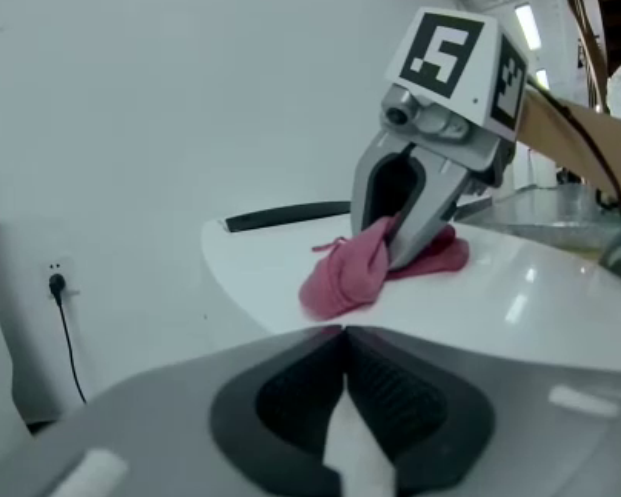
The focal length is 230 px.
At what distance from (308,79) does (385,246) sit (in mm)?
742

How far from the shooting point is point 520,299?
0.14m

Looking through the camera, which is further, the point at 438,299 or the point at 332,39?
the point at 332,39

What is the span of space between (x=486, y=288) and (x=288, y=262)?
186 millimetres

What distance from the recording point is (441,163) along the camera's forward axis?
0.465 ft

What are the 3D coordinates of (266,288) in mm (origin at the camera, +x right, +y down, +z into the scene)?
(-37, 34, 198)

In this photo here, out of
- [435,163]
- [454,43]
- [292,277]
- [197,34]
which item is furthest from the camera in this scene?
[197,34]

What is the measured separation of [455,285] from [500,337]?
56 mm

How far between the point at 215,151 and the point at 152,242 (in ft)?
0.90

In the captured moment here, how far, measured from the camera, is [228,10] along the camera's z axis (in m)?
0.47

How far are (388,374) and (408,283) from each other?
11.5 centimetres

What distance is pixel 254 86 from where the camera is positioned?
56.9cm

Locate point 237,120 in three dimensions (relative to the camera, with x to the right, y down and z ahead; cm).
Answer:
(-20.8, -34.2, 56.6)

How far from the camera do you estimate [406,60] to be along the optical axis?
4.73 inches

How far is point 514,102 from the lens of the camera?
0.310ft

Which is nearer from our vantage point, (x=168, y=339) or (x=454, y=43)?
(x=454, y=43)

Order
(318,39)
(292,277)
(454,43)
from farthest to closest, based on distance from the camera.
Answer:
(318,39)
(292,277)
(454,43)

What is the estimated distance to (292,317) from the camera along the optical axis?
6.22 inches

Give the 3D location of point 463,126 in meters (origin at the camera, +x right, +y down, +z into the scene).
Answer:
(0.100, -0.078, 0.119)

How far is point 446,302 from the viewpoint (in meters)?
0.15

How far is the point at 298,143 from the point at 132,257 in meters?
0.55

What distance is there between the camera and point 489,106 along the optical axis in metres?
0.09

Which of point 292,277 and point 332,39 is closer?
point 292,277
